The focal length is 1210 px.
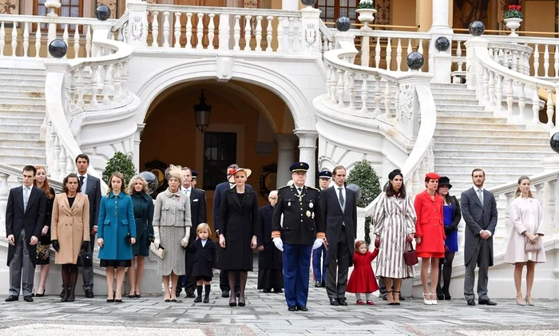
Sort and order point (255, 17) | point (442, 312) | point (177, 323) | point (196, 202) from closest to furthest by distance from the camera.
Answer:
point (177, 323), point (442, 312), point (196, 202), point (255, 17)

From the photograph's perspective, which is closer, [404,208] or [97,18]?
[404,208]

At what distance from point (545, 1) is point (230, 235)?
18363mm

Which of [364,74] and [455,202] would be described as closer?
[455,202]

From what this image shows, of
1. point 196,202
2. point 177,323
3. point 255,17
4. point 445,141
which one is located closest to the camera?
point 177,323

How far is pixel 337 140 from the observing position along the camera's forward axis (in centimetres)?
2097

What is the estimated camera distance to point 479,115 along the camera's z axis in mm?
20672

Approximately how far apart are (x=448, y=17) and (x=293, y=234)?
14.4 meters

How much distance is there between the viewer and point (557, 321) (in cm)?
1141

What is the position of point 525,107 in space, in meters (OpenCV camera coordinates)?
(4.37, -1.08, 21.44)

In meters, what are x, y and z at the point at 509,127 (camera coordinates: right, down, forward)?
(3.83, -0.68, 20.11)

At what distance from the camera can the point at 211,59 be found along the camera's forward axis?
2250cm

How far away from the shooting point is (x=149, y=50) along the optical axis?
22.1 m

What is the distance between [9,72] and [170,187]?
8.43 metres

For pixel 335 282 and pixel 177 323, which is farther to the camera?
pixel 335 282

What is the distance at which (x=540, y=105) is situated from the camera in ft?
67.5

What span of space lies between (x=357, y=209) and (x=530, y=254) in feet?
7.68

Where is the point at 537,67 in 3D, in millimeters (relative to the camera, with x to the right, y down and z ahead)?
(5039, -1969, 23578)

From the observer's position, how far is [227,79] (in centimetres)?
2250

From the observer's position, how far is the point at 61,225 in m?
13.7

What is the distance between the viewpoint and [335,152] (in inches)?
832

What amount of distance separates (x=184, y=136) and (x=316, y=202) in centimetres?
1543

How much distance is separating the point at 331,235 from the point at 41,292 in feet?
11.5
